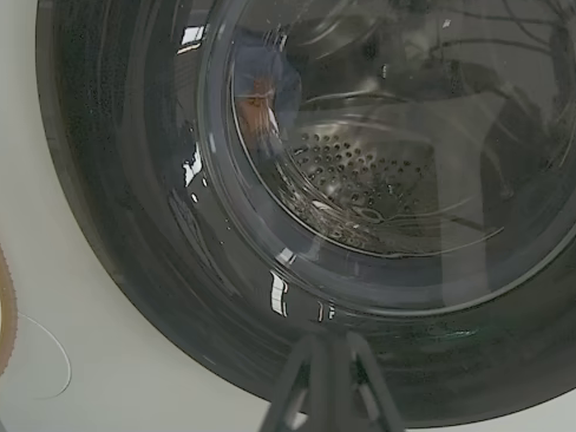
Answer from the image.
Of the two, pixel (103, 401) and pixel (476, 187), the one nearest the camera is pixel (476, 187).
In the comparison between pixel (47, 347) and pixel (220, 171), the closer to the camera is pixel (220, 171).
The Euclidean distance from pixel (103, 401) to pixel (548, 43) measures 486 mm.
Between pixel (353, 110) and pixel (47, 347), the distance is 346 mm.
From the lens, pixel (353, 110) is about 424 mm away.
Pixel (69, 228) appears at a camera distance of 475 mm.
